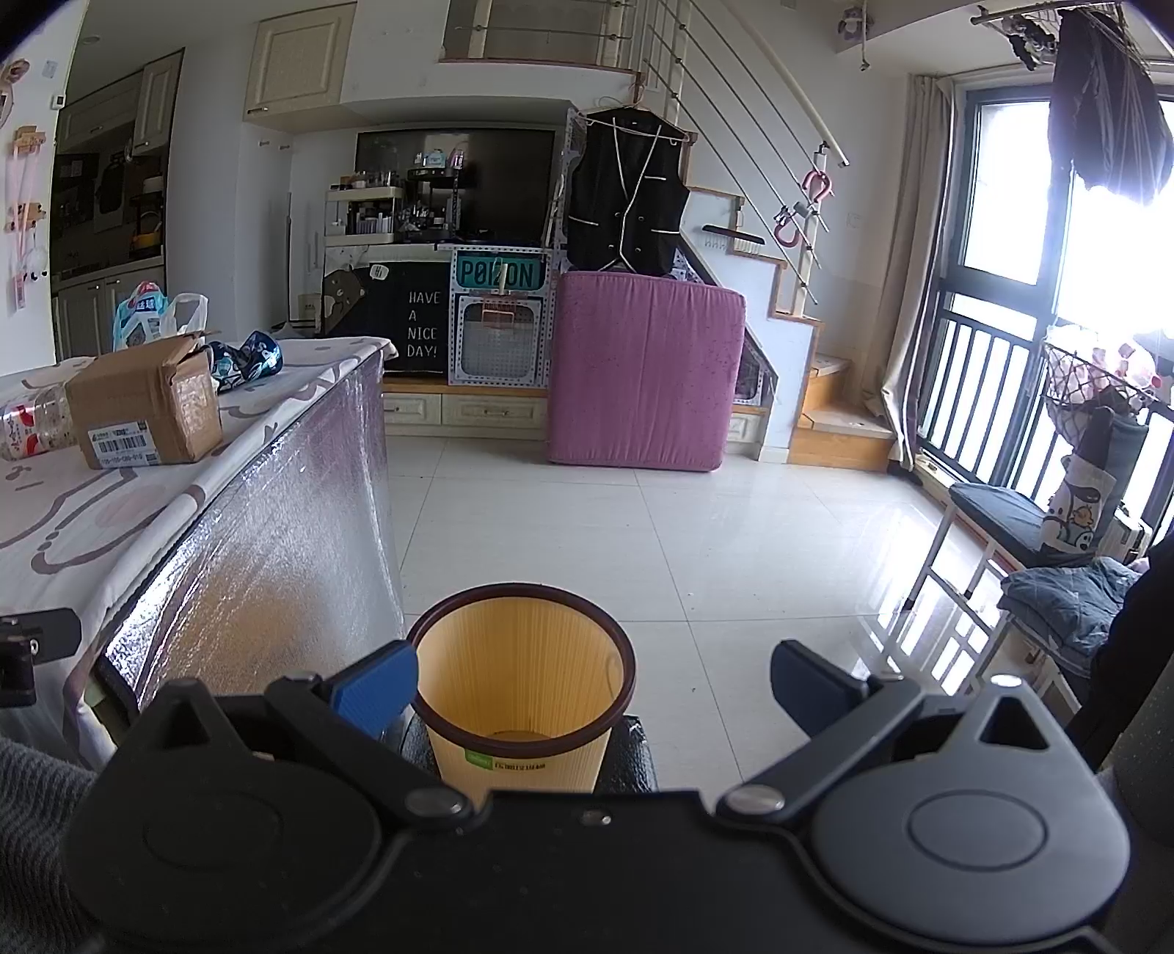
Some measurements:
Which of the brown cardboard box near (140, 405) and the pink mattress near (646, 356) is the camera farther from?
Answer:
The pink mattress
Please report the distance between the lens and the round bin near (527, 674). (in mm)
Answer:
715mm
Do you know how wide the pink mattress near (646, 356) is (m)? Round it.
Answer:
0.73m
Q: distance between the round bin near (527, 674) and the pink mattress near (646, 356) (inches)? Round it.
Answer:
61in
